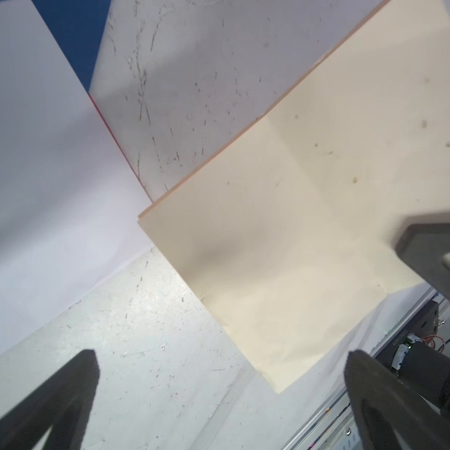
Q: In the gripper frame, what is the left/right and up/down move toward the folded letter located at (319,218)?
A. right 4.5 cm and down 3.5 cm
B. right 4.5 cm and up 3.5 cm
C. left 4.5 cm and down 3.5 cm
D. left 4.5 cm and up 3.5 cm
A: B
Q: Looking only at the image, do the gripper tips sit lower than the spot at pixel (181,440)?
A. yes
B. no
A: B
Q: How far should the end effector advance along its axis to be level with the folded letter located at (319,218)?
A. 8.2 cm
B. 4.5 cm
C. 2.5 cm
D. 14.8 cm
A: B
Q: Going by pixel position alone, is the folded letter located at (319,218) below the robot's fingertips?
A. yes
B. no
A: B
